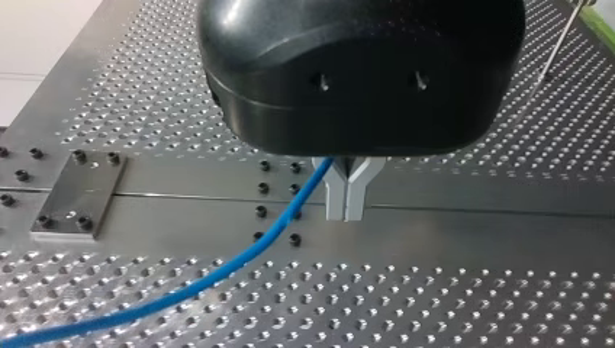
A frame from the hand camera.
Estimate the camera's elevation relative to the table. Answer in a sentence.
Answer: It's 29.4 cm up.
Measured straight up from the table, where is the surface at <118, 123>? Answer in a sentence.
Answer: Its height is 0.0 cm.
